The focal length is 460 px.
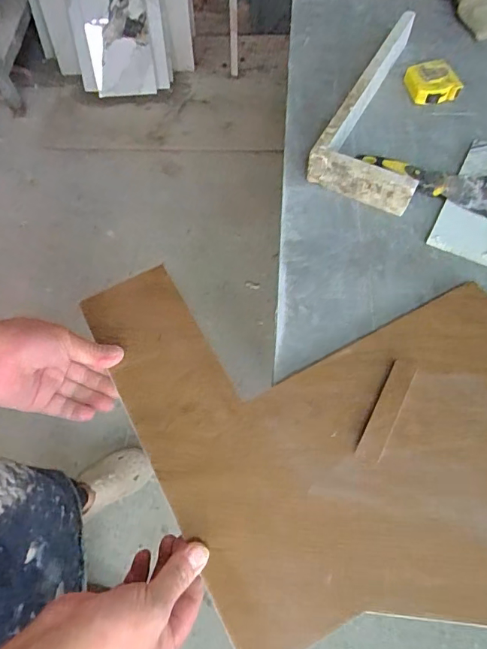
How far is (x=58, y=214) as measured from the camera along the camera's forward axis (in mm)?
1609

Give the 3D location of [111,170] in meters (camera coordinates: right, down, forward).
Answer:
(-0.474, -0.552, 1.640)

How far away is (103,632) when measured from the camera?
29.3cm

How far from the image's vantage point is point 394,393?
423 millimetres

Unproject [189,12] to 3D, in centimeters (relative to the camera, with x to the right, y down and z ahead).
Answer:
(-21.7, -124.7, 186.3)

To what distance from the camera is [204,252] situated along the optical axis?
59.73 inches

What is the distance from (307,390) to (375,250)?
185 millimetres

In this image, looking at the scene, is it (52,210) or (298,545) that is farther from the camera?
(52,210)

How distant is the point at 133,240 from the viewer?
5.077ft

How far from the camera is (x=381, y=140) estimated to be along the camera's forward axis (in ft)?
1.941

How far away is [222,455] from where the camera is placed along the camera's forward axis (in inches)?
15.81

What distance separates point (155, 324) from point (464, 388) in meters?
0.300

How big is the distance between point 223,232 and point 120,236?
1.162 ft

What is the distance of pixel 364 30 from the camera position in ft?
2.215

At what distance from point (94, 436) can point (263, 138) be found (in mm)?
1136

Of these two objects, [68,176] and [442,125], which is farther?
[68,176]

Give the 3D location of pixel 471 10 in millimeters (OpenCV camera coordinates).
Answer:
(310, -428, 653)

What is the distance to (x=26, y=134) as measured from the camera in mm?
1749

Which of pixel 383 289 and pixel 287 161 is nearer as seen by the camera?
pixel 383 289

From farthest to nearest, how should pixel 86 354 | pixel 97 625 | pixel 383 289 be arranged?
1. pixel 383 289
2. pixel 86 354
3. pixel 97 625

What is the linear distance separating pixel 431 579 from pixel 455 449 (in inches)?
4.24

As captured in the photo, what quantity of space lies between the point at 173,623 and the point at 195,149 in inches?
61.70

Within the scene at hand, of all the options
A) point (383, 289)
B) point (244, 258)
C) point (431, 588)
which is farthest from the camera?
point (244, 258)
